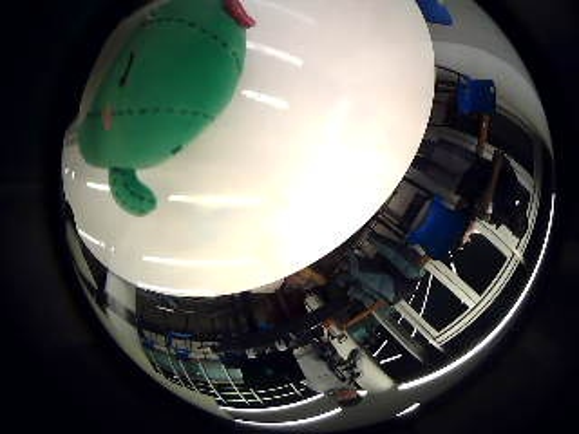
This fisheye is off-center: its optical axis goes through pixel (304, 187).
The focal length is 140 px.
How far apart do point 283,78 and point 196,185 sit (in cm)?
13.9

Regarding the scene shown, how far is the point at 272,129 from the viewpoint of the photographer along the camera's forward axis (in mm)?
130

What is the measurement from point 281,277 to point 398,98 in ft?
1.426

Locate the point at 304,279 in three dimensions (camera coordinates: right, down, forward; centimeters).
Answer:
(-2.9, 73.4, 92.7)

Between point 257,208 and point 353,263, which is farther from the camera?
point 353,263

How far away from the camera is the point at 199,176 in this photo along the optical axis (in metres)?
0.114

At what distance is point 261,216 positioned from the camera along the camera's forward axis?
0.558 feet

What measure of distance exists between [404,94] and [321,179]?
0.236 metres

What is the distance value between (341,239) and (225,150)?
0.287 m

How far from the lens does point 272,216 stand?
17.9cm

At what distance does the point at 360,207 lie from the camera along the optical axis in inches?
10.79

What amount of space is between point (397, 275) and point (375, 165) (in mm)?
1304

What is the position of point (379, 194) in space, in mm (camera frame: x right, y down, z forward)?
(161, 21, 289)

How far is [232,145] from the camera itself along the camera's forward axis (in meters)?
0.118

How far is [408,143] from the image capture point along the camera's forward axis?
0.266m

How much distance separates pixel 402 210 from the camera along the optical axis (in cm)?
203.5

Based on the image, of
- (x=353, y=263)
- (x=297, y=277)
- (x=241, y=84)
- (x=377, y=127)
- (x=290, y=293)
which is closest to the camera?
(x=241, y=84)

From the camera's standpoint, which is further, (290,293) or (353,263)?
(290,293)

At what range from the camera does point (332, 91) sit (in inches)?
5.42

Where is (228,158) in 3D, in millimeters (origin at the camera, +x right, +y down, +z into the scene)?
(-79, -27, 121)

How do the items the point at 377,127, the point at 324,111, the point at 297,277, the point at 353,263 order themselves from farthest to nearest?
the point at 353,263, the point at 297,277, the point at 377,127, the point at 324,111

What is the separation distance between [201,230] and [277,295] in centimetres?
156.4

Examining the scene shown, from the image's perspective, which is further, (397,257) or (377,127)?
(397,257)
